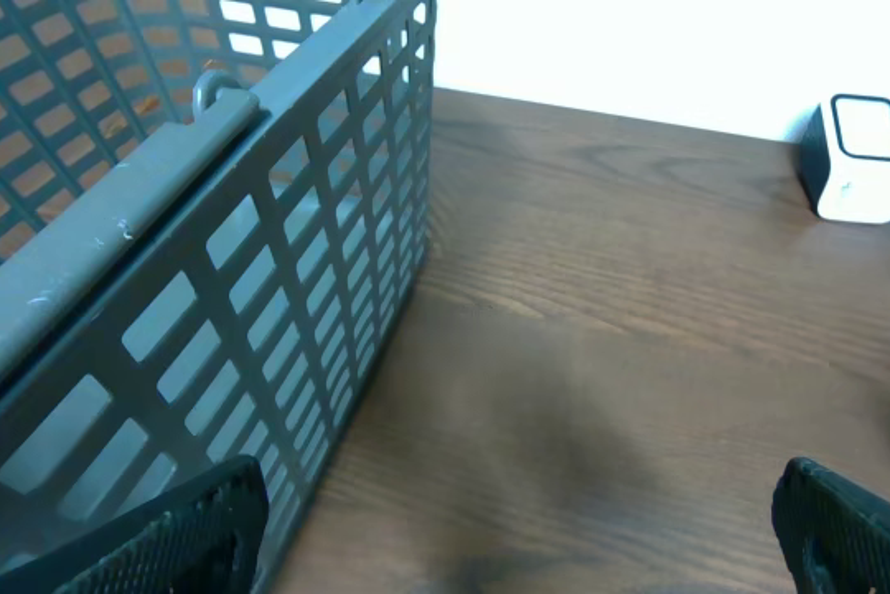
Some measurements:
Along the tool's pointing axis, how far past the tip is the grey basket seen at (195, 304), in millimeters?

69 millimeters

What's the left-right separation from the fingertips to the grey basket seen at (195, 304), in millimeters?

left by 94 millimeters

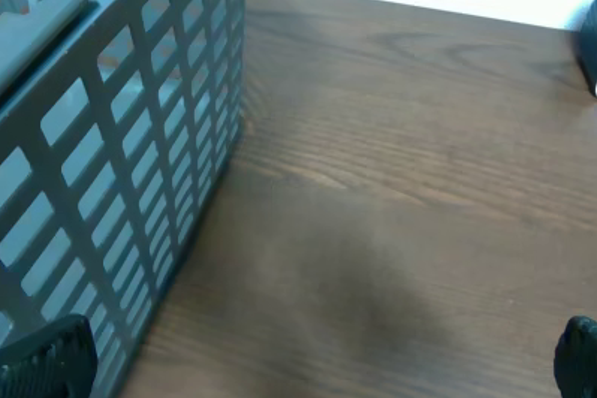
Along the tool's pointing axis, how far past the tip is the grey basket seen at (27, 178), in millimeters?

67 millimeters

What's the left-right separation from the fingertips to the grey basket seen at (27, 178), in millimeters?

left by 93 millimeters

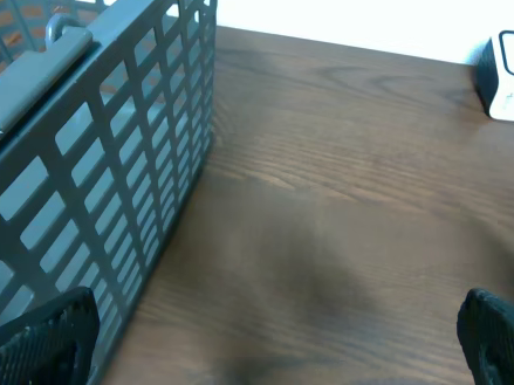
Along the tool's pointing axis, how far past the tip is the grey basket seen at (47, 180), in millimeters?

69 millimeters

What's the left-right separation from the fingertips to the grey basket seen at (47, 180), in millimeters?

left by 94 millimeters

